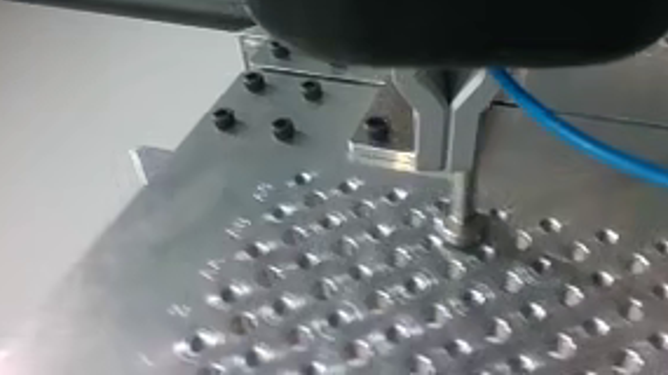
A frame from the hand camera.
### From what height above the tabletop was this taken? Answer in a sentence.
The camera is 19.7 cm above the tabletop.

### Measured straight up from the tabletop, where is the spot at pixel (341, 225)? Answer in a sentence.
Relative to the tabletop, the height of the spot at pixel (341, 225) is 0.0 cm.

